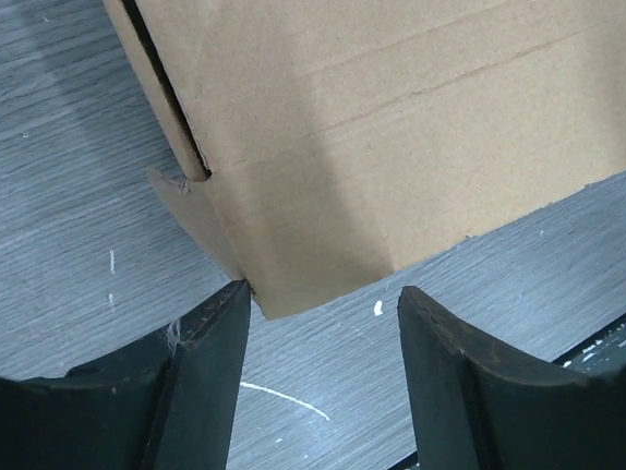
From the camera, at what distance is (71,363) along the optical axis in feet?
0.622

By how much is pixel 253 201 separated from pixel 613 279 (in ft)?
1.006

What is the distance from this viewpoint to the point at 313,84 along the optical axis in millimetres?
123

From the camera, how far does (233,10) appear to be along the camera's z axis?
0.375ft

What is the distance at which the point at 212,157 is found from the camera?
0.123m

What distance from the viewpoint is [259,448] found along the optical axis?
23.6 cm

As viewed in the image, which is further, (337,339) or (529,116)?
(337,339)

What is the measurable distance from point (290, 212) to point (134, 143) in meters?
0.085

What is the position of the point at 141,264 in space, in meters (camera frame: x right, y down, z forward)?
(-0.075, 0.013, 0.189)

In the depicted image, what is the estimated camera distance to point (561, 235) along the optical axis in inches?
10.94

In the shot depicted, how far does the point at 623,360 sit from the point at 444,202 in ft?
1.017

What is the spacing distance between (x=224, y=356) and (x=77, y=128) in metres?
0.115

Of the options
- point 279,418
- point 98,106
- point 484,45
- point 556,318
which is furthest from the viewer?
point 556,318

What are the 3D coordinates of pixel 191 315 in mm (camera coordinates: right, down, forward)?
(-31, 21, 110)

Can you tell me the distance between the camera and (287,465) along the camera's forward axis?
9.68 inches

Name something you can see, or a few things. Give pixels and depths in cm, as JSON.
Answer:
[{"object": "box", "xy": [413, 137], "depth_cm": 13.4}]

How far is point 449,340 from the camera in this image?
9.0 centimetres

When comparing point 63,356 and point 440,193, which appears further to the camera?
point 63,356
